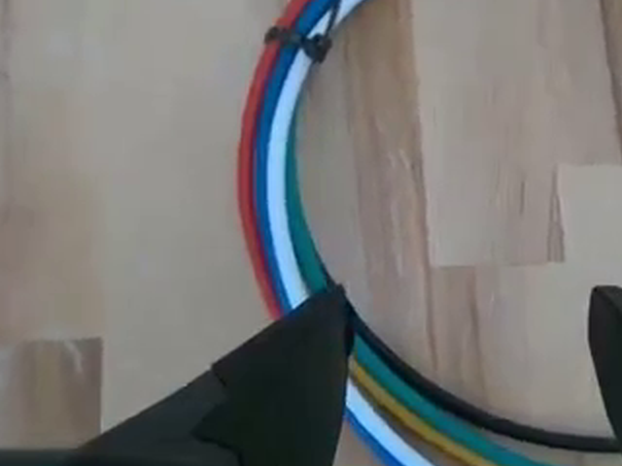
I want to know how far pixel x=164, y=30 is from the camera.
1) 0.376 metres
2) 0.195 metres

2)

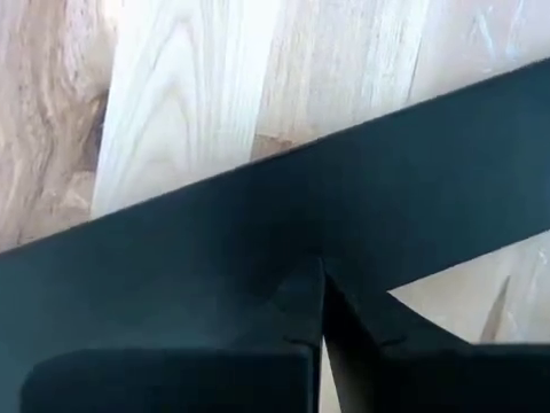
I want to know how far pixel x=446, y=123 is from the camera.
1) 0.037 metres
2) 0.063 metres
3) 0.109 metres

3)

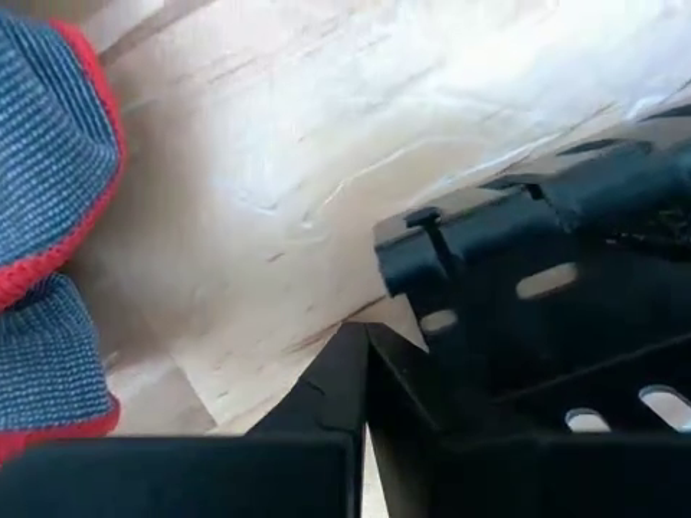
I want to know how far pixel x=104, y=435 is from the camera.
1) 0.063 metres
2) 0.090 metres
3) 0.127 metres
4) 0.180 metres

2)

